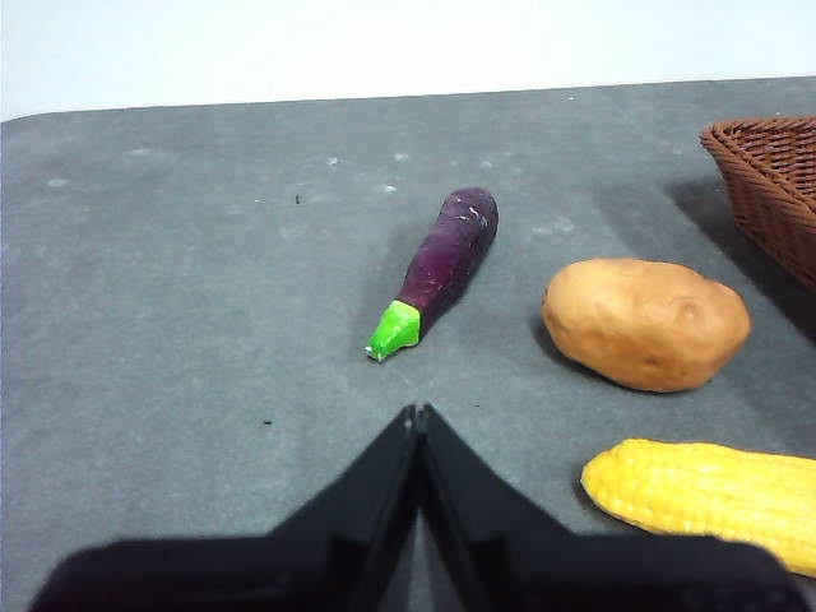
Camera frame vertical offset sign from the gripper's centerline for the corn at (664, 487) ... down
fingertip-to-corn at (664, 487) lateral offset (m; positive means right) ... 0.087
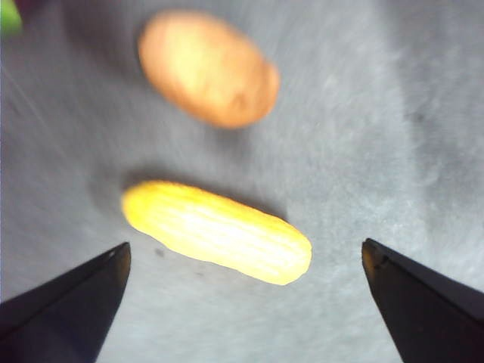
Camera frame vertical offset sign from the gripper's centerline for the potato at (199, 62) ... up
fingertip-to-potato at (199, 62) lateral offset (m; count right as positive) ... -0.027
